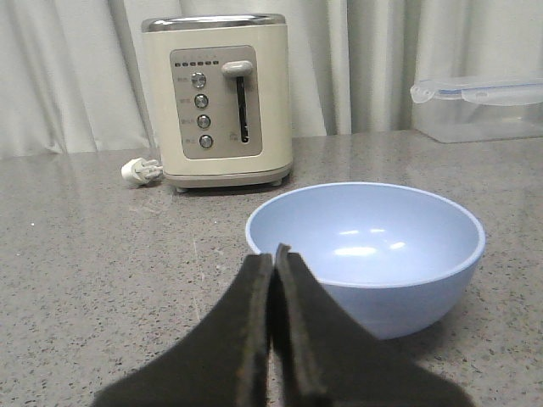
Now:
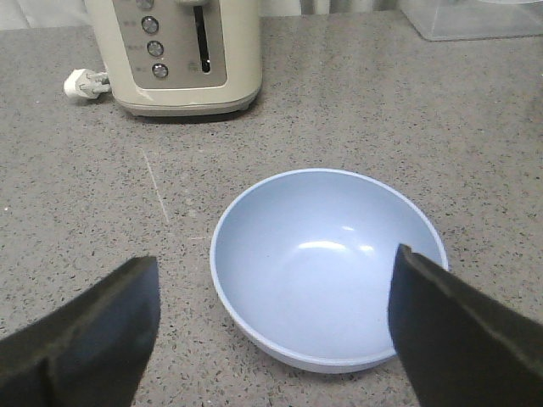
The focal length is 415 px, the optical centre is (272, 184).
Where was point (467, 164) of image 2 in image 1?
[498, 211]
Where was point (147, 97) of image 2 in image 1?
[193, 168]
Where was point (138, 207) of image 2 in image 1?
[177, 245]
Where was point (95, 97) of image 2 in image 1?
[147, 181]
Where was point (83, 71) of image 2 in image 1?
[139, 160]
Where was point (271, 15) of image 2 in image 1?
[300, 136]
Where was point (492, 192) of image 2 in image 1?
[528, 227]
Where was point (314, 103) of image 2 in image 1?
[342, 180]
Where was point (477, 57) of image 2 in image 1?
[491, 150]
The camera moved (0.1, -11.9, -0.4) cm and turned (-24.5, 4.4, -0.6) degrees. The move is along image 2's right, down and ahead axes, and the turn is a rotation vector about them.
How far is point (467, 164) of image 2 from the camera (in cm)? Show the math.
In image 1: (498, 211)
Lens distortion: small
With the camera's turn undone = (498, 211) rotated by (24.5, -4.4, 0.6) degrees = (471, 31)
Shift in y = 31 - 164 = -133 px
Pixels from centre = 31 - 184 = -153 px
Depth = (focal length * move down - pixels from centre * move ahead) / shift = (415 * (-11.9) - (-153) * (-0.4)) / (-133) = (-4938.5 - 61.2) / (-133) = -4999.7 / (-133) = 37.6 cm
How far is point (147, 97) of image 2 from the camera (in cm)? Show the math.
In image 1: (193, 168)
Lens distortion: small
With the camera's turn undone = (193, 168) rotated by (24.5, -4.4, 0.6) degrees = (148, -28)
Shift in y = -28 - 97 = -125 px
Pixels from centre = -28 - 184 = -212 px
Depth = (focal length * move down - pixels from centre * move ahead) / shift = (415 * (-11.9) - (-212) * (-0.4)) / (-125) = (-4938.5 - 84.8) / (-125) = -5023.3 / (-125) = 40.2 cm
